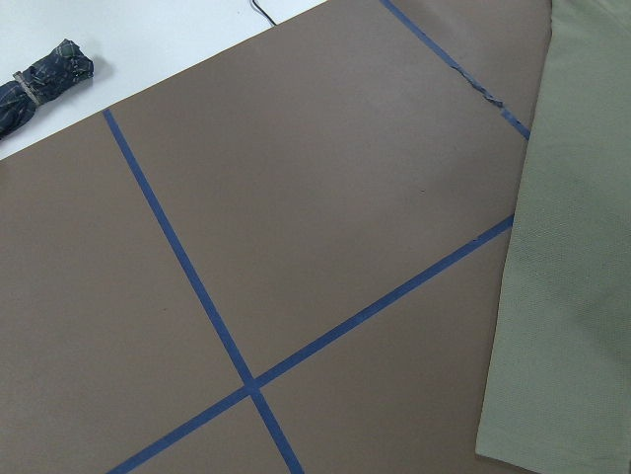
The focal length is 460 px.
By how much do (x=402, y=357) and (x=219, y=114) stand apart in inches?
14.21

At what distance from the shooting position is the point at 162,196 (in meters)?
0.522

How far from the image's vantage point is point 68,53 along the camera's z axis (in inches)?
28.33

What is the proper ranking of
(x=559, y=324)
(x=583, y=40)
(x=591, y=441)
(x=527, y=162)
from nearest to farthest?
(x=591, y=441)
(x=559, y=324)
(x=527, y=162)
(x=583, y=40)

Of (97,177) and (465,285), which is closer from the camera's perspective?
(465,285)

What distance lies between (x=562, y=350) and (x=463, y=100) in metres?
0.303

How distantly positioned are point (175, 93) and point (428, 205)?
0.349 meters

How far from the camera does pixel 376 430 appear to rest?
1.321 feet

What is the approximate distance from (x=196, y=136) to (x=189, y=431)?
33.0 centimetres

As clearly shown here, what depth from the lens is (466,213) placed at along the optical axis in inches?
19.18

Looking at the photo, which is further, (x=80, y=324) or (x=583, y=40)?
(x=583, y=40)

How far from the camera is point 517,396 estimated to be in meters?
0.406

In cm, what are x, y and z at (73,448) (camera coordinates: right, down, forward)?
(-21.9, 18.9, 41.2)

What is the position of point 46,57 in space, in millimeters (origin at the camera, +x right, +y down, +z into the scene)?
(-425, -287, 720)

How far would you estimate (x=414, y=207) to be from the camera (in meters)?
0.495

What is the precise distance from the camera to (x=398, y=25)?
0.612m

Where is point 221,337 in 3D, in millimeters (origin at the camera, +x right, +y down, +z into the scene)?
(-92, 95, 447)

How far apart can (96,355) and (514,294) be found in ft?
1.352

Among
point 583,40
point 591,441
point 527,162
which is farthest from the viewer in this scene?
point 583,40

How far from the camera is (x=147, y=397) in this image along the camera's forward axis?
1.403ft

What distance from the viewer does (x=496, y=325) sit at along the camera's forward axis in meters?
0.435

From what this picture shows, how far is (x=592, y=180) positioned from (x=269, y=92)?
38.6 cm

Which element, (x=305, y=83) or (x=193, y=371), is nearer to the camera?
(x=193, y=371)
